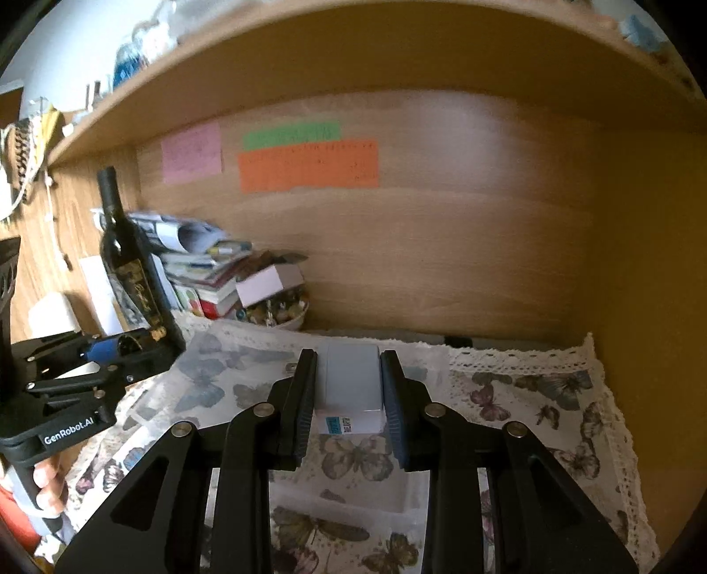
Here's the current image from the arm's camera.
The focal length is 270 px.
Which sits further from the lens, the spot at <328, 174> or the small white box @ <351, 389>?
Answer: The spot at <328, 174>.
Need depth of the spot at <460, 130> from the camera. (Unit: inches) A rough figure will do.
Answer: 10 in.
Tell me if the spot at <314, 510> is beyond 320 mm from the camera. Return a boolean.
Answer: False
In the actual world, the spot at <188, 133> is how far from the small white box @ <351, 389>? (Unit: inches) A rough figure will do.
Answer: 18 in.
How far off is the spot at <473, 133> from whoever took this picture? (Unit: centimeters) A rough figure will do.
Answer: 26 cm.
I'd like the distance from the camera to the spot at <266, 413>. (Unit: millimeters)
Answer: 75 mm.
